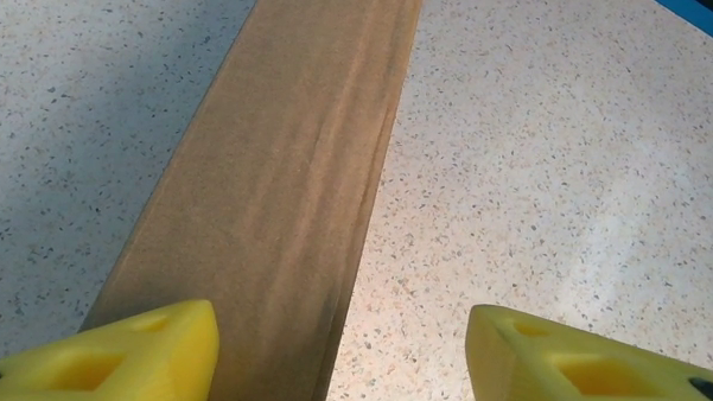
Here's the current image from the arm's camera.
Question: Determine how far the end effector tips are from the cardboard at (253, 224).
A: 6cm
B: 3cm
C: 13cm
Answer: B

